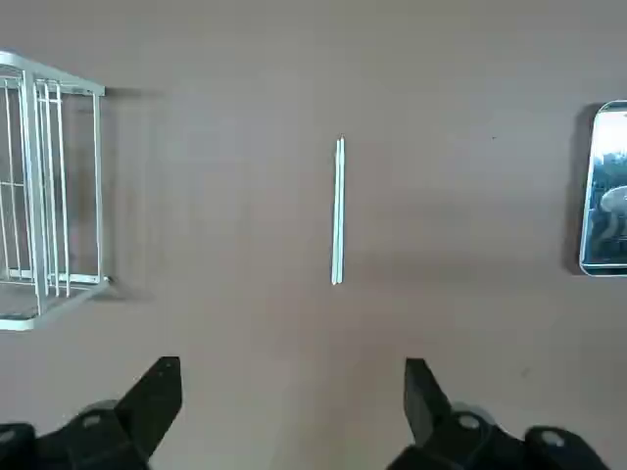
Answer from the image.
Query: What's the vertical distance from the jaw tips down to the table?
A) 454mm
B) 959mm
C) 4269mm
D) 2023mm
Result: A) 454mm
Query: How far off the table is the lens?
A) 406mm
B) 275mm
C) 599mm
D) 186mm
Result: C) 599mm
